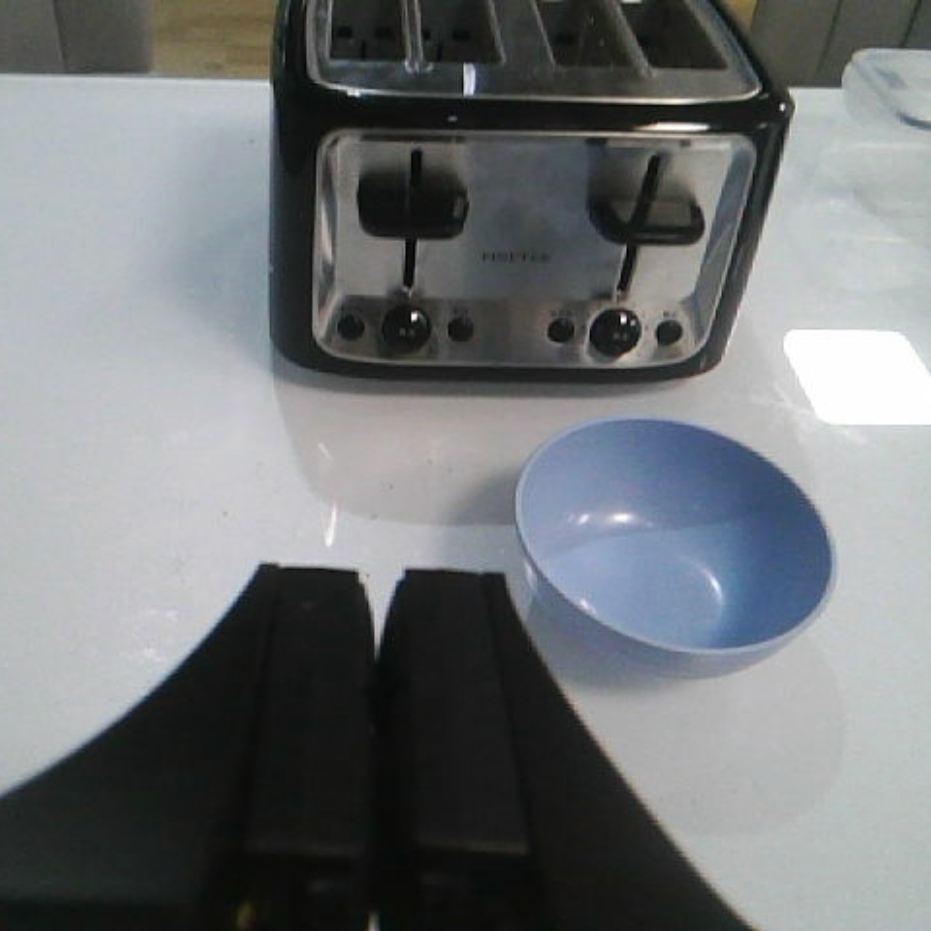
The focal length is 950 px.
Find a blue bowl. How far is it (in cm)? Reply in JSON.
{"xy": [666, 538], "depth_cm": 46.9}
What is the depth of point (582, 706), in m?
0.409
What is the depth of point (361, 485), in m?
0.495
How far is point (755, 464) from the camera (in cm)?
44.3
